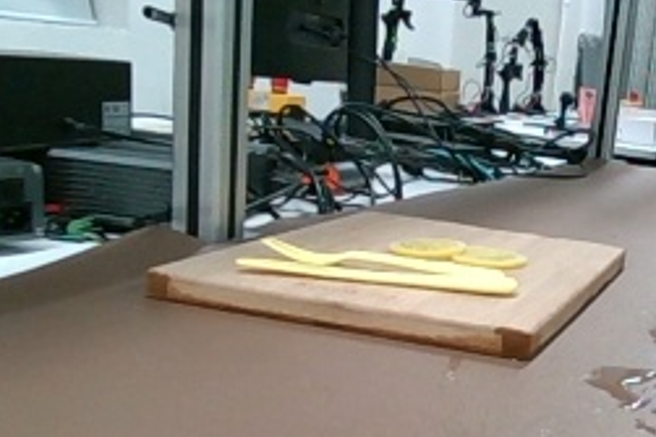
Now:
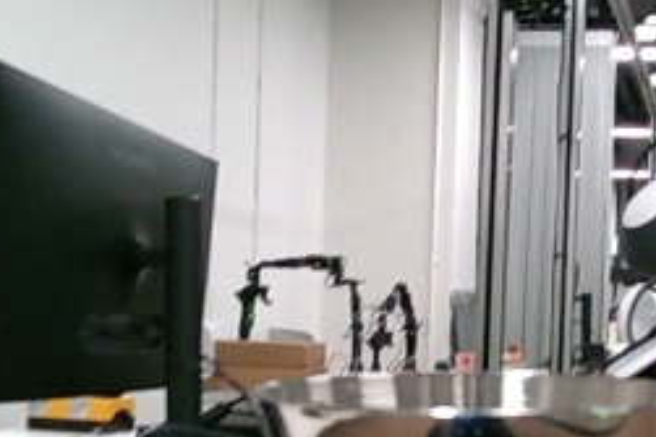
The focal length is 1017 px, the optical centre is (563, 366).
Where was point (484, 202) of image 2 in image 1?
out of view
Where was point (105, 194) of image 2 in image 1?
out of view
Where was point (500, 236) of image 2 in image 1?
out of view
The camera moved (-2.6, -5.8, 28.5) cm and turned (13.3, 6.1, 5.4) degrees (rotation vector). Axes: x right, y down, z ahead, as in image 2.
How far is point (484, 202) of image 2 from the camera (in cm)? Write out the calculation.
Match in image 1: out of view, so can't triangulate
Estimated depth ≈ 159.7 cm
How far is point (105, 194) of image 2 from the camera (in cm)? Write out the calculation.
Match in image 1: out of view, so can't triangulate
Estimated depth ≈ 108.6 cm
